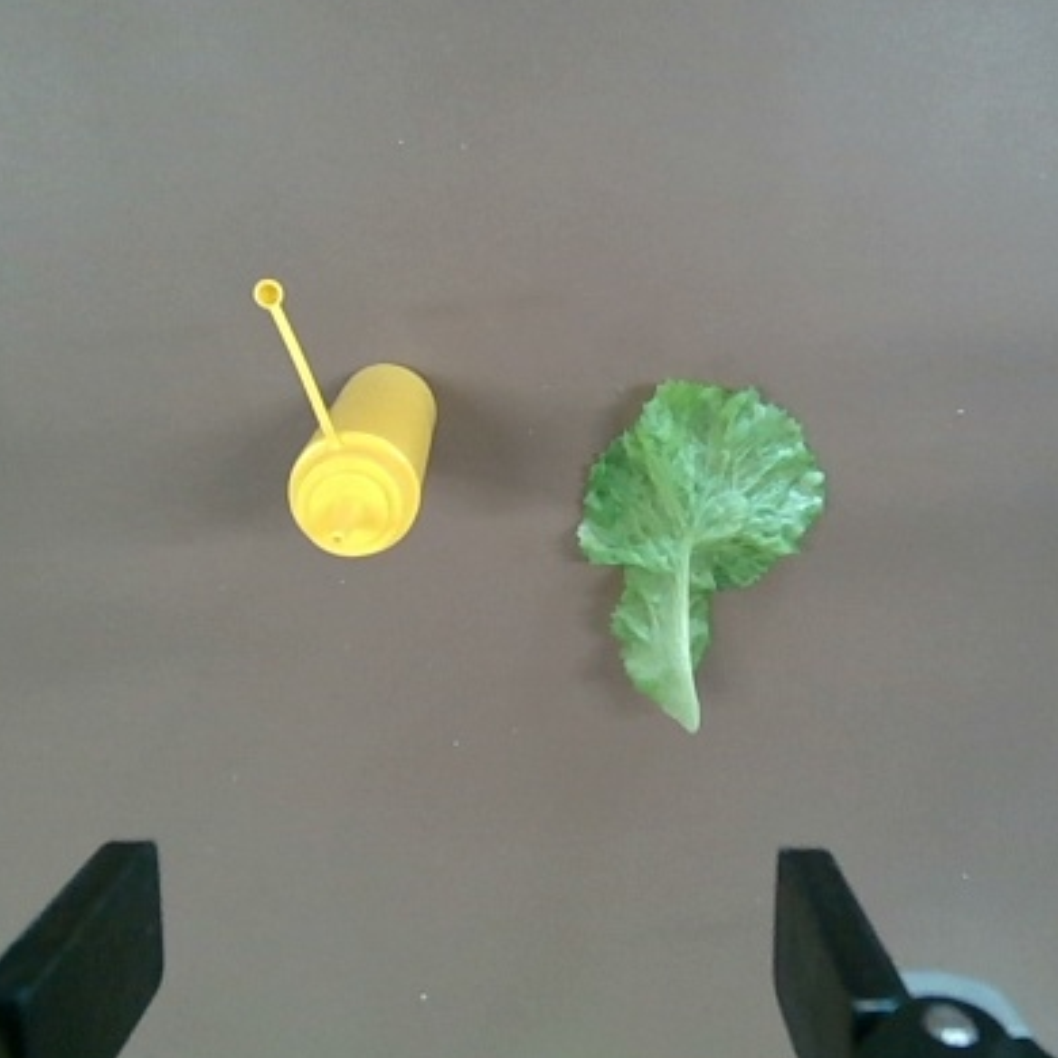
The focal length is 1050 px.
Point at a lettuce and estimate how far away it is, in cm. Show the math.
Position in the image: (712, 486)
Endpoints: (619, 642), (759, 397)
Size in the image = √((759 - 619)² + (642 - 397)²) = 282 px
Real size ≈ 14.1 cm
Distance from the camera = focal length × real size / size in the image = 1050 × 14.1 / 282 = 52.5 cm
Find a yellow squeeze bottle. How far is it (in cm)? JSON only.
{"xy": [356, 484], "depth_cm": 36.6}
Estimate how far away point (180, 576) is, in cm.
53.2
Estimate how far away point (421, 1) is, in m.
0.461
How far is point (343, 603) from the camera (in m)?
0.541
